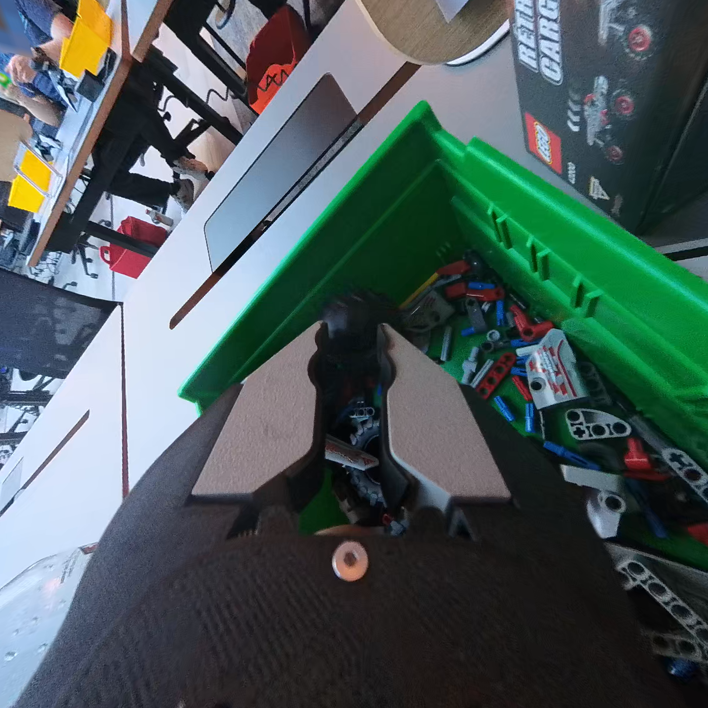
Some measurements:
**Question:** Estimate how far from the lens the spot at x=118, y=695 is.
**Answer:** Depth: 3.7 centimetres.

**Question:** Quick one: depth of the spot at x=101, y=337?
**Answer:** That's 61.4 centimetres.

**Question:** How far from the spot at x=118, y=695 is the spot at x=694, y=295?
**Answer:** About 12.9 centimetres.

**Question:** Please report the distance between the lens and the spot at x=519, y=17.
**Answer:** It's roughly 12.4 centimetres from the lens.

